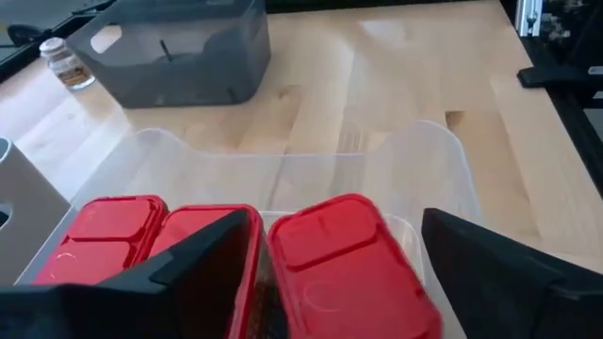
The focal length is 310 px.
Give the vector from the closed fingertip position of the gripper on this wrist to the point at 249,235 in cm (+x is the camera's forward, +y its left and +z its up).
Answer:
(1.0, 3.2, -0.6)

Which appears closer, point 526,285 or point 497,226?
point 526,285

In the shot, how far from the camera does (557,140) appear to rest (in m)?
0.242

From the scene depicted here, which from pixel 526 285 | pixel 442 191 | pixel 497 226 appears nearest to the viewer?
pixel 526 285

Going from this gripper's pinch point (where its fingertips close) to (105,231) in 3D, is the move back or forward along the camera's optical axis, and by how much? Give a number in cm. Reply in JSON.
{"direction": "forward", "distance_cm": 2.4}

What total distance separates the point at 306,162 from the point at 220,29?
0.255 metres

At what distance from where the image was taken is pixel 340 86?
1.092 ft

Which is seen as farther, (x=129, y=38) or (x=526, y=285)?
(x=129, y=38)

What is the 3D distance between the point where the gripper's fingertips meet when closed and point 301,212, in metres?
0.019

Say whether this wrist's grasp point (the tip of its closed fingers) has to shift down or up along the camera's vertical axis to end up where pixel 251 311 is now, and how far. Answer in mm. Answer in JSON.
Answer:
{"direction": "down", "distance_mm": 31}

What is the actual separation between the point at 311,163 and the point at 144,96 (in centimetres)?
22.0

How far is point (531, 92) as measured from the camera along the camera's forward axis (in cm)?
28.3

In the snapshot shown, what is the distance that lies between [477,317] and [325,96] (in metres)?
0.275

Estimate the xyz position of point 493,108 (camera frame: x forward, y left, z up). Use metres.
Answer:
(0.276, -0.173, 0.058)

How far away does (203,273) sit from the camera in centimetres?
7.3

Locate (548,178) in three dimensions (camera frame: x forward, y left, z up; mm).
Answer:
(220, -179, -4)

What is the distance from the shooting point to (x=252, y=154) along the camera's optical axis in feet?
0.919

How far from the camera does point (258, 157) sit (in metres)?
0.277

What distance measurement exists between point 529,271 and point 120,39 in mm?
472

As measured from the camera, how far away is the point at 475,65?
324 millimetres

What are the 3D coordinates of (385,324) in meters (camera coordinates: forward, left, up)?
(0.094, -0.025, -0.047)

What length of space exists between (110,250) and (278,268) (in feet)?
0.240

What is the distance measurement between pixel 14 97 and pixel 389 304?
567mm

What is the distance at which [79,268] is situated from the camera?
12.2 cm

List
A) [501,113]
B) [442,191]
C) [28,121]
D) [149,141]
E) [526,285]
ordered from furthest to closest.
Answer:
[28,121] → [149,141] → [501,113] → [442,191] → [526,285]

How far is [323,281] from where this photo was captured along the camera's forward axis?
10.5 centimetres

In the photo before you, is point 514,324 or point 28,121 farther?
point 28,121
